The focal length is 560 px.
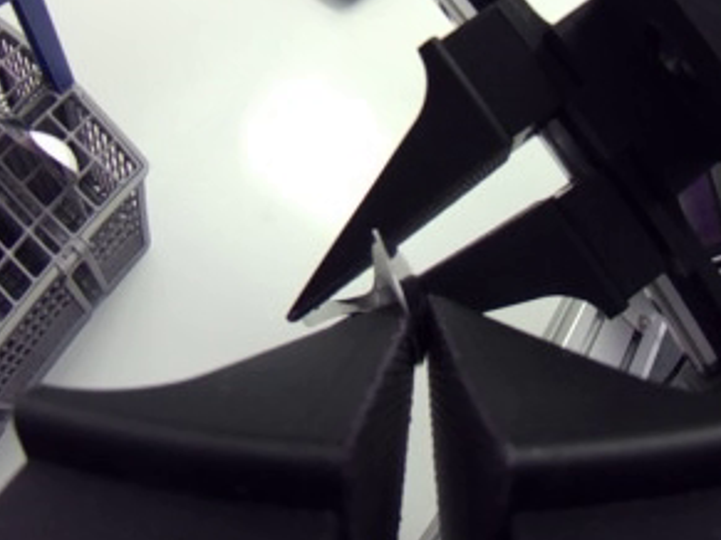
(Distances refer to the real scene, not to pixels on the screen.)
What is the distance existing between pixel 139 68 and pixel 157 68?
1.4cm

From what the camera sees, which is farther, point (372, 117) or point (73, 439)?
point (372, 117)

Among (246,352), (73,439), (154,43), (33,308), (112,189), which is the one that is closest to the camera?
(73,439)

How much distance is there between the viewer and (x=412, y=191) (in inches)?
5.07

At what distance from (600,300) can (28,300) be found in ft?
0.734

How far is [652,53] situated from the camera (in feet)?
0.306

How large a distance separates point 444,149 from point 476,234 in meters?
0.325

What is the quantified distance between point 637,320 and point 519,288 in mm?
347

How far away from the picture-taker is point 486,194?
0.453m

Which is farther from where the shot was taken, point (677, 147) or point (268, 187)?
point (268, 187)

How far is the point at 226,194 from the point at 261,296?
0.076 meters

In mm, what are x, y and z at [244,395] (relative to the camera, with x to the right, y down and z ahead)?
(-12, 13, 55)

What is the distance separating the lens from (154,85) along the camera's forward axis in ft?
1.283

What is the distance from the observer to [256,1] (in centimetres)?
43.7

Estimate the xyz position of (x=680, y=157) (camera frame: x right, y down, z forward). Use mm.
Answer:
(71, -23, 108)

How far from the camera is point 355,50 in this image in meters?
0.454

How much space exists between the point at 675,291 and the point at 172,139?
0.351 meters

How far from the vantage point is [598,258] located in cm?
11.9

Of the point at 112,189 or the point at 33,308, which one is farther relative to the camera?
the point at 112,189

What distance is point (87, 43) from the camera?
38.1 cm

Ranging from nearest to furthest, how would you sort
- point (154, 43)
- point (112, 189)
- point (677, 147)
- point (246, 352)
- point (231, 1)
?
1. point (677, 147)
2. point (112, 189)
3. point (246, 352)
4. point (154, 43)
5. point (231, 1)

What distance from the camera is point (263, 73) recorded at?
0.421 meters

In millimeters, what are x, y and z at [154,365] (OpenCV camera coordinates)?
(-132, 65, 342)
